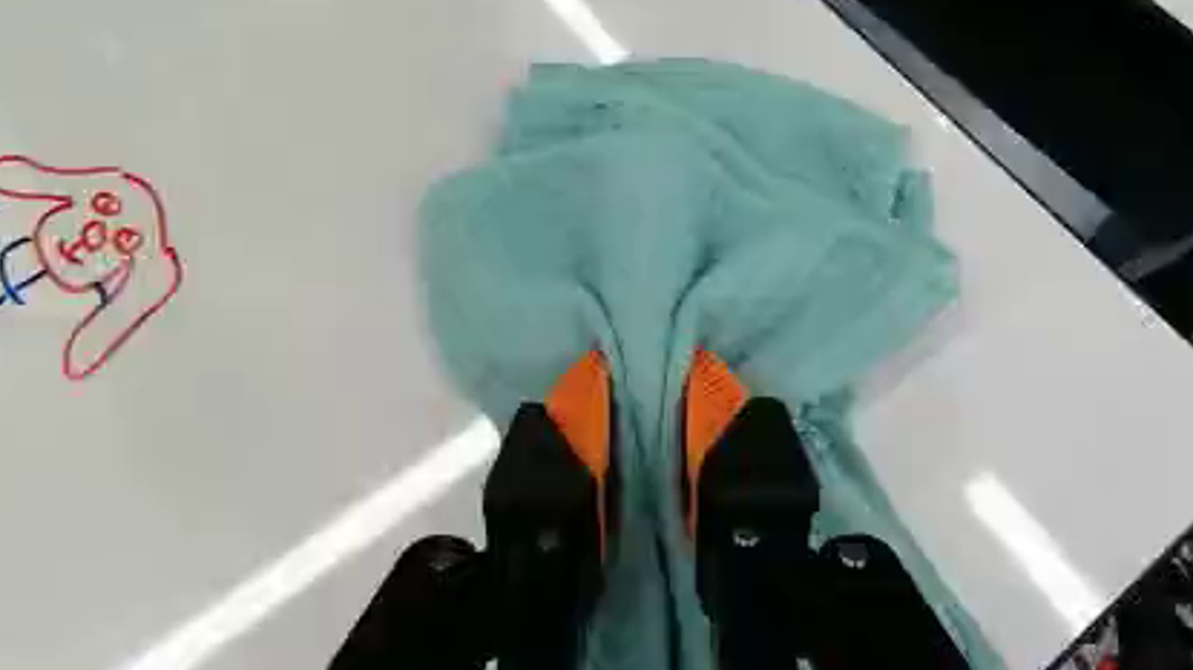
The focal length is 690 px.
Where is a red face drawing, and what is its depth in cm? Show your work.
Pixel: (99, 237)
Endpoints: (44, 266), (162, 215)
Span in pixels = √((162 - 44)² + (266 - 215)²) = 129 px
True span ≈ 4.3 cm
Distance from the camera = focal length · true span / span in pixels = 690 · 4.3 / 129 = 23.0 cm
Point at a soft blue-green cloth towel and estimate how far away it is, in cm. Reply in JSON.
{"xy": [665, 208], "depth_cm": 19.3}
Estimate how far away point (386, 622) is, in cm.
11.1
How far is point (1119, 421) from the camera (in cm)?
20.5
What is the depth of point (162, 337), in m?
0.23
